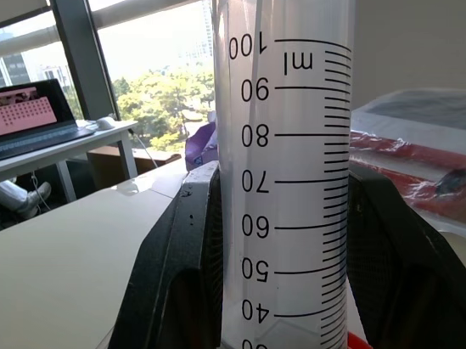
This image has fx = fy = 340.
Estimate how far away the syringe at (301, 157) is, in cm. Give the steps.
True size ≈ 2.9 cm
Opposite edges: (220, 159), (348, 156)
Apparent size = √((348 - 220)² + (159 - 156)²) = 128 px
Depth = focal length × true size / apparent size = 340 × 2.9 / 128 = 7.7 cm
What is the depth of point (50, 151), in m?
1.007
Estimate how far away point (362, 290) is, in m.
0.073
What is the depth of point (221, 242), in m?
0.079
